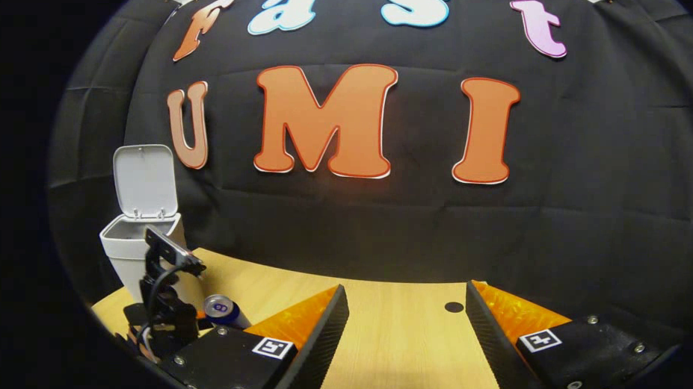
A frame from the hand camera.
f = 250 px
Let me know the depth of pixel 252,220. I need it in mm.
Around 711 mm.
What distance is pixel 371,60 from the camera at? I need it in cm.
Around 50.6 cm.
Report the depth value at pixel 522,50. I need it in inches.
Around 16.5 in.
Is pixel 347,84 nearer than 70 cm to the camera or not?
Yes.
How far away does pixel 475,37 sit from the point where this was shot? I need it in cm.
Around 44.1 cm.
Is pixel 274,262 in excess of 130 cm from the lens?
No.
